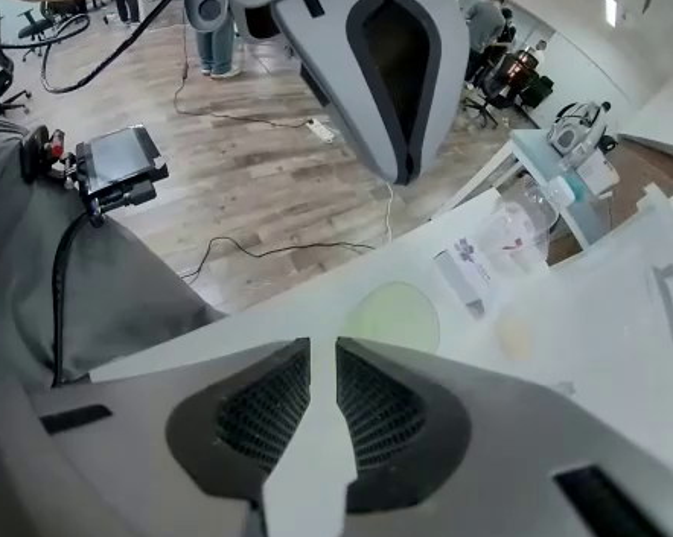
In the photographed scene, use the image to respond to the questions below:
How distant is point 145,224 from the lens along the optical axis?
0.805 m

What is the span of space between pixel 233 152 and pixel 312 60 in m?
1.187

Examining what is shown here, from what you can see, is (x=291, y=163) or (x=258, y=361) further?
(x=291, y=163)

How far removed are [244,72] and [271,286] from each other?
1592mm

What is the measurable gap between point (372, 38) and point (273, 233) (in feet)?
3.007

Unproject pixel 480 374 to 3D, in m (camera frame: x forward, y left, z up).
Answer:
(0.072, -0.050, -0.039)

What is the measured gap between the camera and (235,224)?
0.914m

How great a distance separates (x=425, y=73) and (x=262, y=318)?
26.6cm

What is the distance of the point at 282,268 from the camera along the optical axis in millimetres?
918

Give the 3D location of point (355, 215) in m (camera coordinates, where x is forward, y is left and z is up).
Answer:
(1.064, -0.092, 0.253)

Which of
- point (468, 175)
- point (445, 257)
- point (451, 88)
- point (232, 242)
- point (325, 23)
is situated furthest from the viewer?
point (468, 175)

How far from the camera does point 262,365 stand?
85 mm

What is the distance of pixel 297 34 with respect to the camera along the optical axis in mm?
60

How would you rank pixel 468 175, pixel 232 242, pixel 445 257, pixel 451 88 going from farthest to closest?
pixel 468 175, pixel 232 242, pixel 445 257, pixel 451 88

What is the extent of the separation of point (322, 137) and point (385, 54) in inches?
48.95

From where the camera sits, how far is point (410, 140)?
0.311ft

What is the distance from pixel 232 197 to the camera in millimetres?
942

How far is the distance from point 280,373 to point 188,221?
3.344 feet

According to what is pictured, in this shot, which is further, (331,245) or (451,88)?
(331,245)

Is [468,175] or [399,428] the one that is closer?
[399,428]

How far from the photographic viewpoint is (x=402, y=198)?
1.180 m

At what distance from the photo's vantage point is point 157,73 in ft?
3.373

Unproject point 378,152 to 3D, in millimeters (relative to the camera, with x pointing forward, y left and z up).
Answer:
(95, -20, 53)
